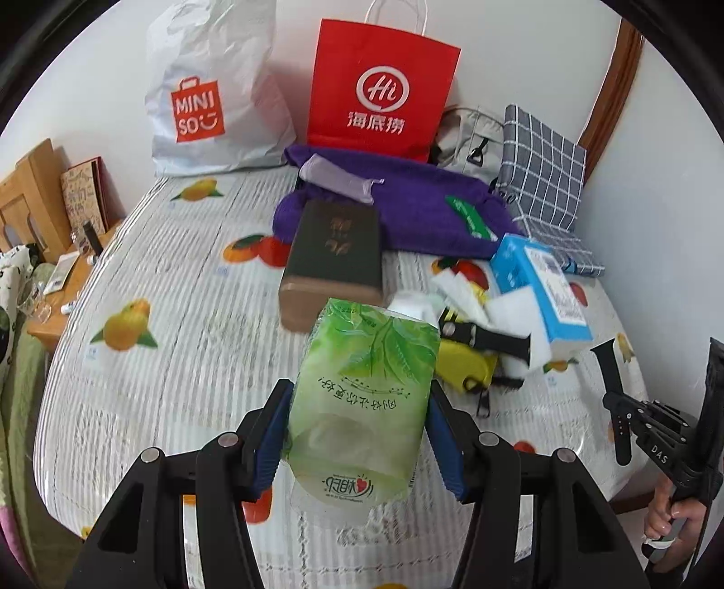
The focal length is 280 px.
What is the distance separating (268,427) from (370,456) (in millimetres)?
37

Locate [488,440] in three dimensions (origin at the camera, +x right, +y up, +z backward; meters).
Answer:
(0.040, -0.038, -0.071)

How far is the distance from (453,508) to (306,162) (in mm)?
439

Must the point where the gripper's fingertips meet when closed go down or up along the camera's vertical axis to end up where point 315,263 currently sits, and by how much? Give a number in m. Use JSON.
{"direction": "up", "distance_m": 0.074}

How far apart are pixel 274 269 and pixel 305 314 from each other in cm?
8.9

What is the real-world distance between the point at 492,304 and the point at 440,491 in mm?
173

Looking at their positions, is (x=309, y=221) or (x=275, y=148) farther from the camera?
(x=275, y=148)

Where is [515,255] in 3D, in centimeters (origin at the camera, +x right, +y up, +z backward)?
(19.2, 7.2, -29.4)

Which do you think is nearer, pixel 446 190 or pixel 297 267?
pixel 297 267

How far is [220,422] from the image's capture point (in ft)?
0.61

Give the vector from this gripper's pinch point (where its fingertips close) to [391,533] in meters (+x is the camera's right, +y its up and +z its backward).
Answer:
(0.025, -0.128, -0.028)

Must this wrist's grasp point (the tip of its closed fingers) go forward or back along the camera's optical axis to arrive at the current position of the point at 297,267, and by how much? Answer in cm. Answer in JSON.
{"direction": "forward", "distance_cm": 7.7}

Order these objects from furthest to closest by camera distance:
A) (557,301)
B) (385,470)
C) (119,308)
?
1. (557,301)
2. (119,308)
3. (385,470)

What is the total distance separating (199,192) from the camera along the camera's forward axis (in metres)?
0.34

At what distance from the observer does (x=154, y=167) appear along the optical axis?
1.149 ft

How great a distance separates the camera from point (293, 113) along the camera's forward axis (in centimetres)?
40.8

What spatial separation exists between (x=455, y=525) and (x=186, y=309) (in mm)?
309

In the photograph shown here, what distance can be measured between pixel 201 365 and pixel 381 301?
160 mm

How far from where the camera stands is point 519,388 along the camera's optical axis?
0.801 feet

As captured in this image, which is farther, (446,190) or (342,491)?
(446,190)

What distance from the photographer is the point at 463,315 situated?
0.24 metres

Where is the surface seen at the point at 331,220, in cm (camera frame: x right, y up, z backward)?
(-2.4, 8.7, -24.6)

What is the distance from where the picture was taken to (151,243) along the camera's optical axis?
10.78 inches

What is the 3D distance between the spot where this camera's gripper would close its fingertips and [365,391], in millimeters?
34

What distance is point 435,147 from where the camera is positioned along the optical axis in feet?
1.50

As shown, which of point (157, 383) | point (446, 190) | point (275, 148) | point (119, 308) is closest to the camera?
point (157, 383)

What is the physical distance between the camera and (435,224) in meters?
0.37
